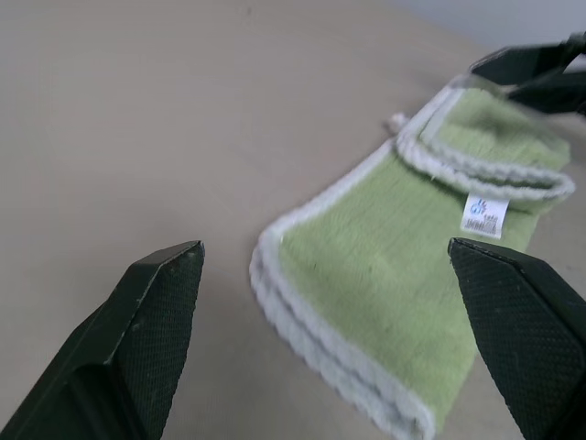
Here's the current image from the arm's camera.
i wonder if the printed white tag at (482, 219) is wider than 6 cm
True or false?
false

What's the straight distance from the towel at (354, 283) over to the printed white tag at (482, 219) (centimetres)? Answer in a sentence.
The real-world distance between the towel at (354, 283) and the printed white tag at (482, 219) is approximately 10.3 cm.

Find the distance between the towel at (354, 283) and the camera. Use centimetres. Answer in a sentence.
Seen from the camera, the towel at (354, 283) lies at a depth of 18.1 cm.

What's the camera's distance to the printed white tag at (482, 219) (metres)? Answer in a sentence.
The range from the camera to the printed white tag at (482, 219) is 0.223 m.

